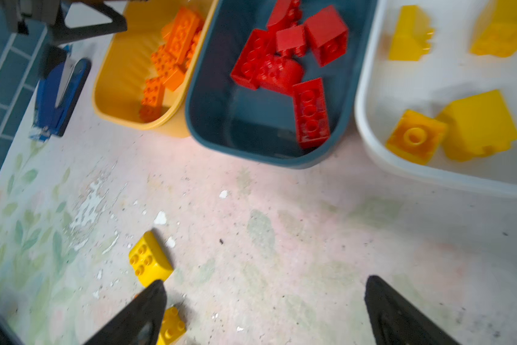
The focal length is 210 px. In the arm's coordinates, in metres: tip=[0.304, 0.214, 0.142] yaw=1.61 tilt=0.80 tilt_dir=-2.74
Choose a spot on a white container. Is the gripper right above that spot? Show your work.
White container: pixel (451, 74)
Spot straight below the gripper: (304, 255)
Error right in the image ≈ 0.152 m
Error up in the image ≈ 0.157 m
Image right, in the arm's axes = (cos(yaw), sin(yaw)) = (cos(1.61), sin(1.61)) = (-0.039, 0.999)
Image up, in the arm's axes = (-sin(yaw), cos(yaw)) = (-0.999, -0.039)
Move = error right × image right + error up × image up = 0.152 × (-0.039, 0.999) + 0.157 × (-0.999, -0.039) = (-0.163, 0.146) m
Goal = tip + move = (0.304, 0.214) + (-0.163, 0.146) = (0.141, 0.360) m
Length of the move = √((-0.163)² + 0.146²) = 0.219 m
Lined up (within 0.02 m)? 0.219 ≥ 0.02, so no
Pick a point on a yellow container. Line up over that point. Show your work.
Yellow container: pixel (128, 67)
Spot straight below the gripper: (304, 255)
Error right in the image ≈ -0.242 m
Error up in the image ≈ 0.250 m
Image right, in the arm's axes = (cos(yaw), sin(yaw)) = (cos(1.61), sin(1.61)) = (-0.039, 0.999)
Image up, in the arm's axes = (-sin(yaw), cos(yaw)) = (-0.999, -0.039)
Move = error right × image right + error up × image up = -0.242 × (-0.039, 0.999) + 0.250 × (-0.999, -0.039) = (-0.240, -0.252) m
Goal = tip + move = (0.304, 0.214) + (-0.240, -0.252) = (0.064, -0.038) m
Length of the move = √((-0.240)² + (-0.252)²) = 0.348 m
Lined up already (within 0.02 m)? 0.348 ≥ 0.02, so no
